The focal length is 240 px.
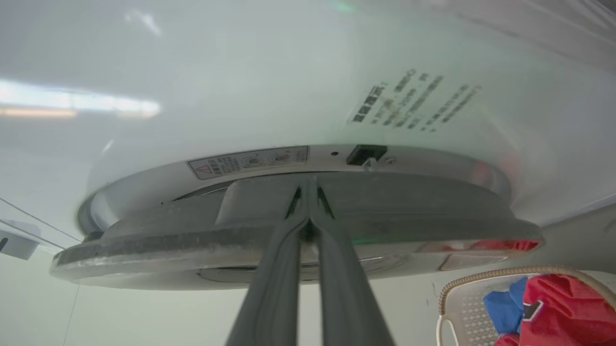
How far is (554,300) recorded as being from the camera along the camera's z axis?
314 mm

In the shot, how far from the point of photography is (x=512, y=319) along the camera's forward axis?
15.92 inches

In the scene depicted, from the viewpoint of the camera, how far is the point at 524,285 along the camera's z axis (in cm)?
37.5

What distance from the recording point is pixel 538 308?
330 millimetres

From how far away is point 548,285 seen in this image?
1.047ft

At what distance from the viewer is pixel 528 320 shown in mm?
331

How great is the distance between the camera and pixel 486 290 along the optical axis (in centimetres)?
45.7

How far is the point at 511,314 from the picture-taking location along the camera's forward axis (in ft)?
1.342

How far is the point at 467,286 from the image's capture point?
1.486 ft
